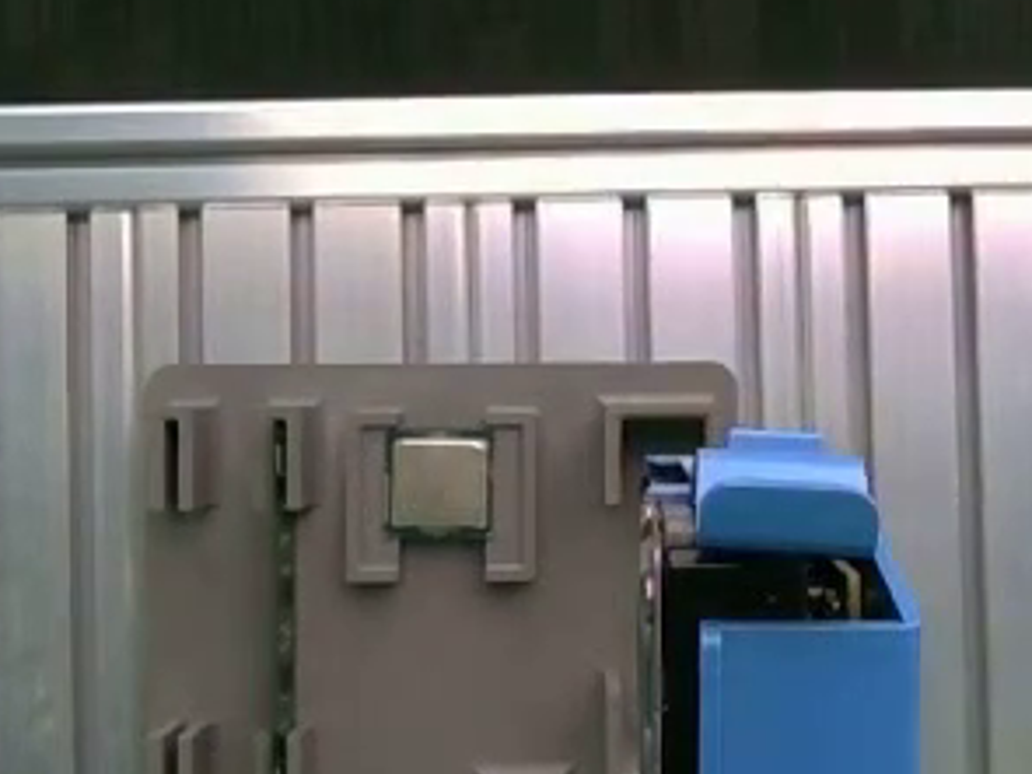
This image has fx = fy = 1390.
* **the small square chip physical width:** 3cm
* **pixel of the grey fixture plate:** x=428, y=691
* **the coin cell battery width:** No coin cell battery in this image
